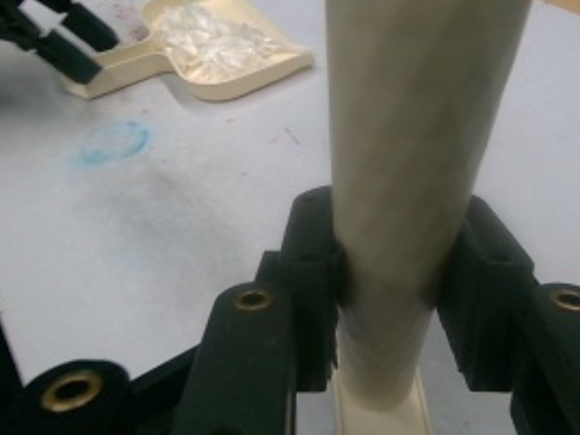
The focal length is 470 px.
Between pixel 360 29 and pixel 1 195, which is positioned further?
pixel 1 195

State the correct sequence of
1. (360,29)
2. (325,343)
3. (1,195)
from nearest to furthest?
(360,29) → (325,343) → (1,195)

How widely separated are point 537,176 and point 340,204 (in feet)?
0.826

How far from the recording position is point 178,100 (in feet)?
1.264

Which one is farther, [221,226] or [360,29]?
[221,226]

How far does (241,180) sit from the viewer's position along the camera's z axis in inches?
12.56

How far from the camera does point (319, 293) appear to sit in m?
0.080

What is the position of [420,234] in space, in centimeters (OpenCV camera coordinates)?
(2.3, 0.3, 7.9)

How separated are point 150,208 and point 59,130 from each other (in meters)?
0.125

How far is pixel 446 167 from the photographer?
0.070 meters

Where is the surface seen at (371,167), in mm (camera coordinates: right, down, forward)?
(13, -8, 72)

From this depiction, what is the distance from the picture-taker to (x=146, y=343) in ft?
0.836

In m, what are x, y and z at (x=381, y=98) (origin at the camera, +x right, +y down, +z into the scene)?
(0.013, -0.016, 0.063)

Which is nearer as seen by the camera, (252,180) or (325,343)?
(325,343)

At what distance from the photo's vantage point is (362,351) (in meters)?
0.112

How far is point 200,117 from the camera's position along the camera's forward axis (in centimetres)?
36.7

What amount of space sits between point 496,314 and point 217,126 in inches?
12.10

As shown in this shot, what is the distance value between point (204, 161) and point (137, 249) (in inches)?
3.10

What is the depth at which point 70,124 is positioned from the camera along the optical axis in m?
0.385

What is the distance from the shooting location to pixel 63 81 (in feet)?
1.373

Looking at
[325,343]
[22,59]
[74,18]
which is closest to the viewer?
[325,343]

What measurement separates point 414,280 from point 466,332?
0.014 m

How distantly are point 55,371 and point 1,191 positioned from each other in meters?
0.328
